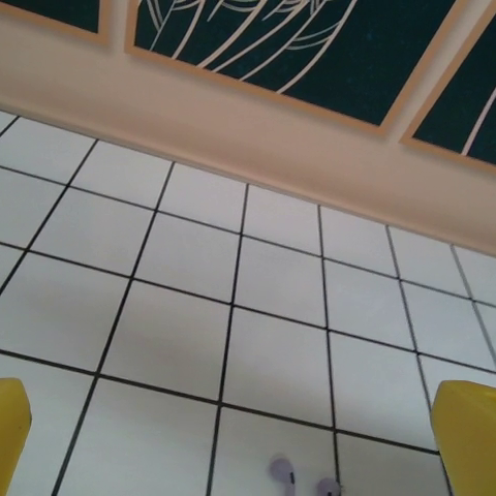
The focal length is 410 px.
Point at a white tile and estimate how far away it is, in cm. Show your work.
Pixel: (176, 341)
Edge pixels: (118, 326), (223, 354)
Apparent size = √((223 − 118)² + (354 − 326)²) = 109 px
Real size ≈ 9.4 cm
Depth = focal length × real size ÷ apparent size = 410 × 9.4 ÷ 109 = 35.4 cm
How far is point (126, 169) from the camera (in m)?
0.493
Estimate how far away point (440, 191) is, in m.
0.552
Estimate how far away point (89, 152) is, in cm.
49.6
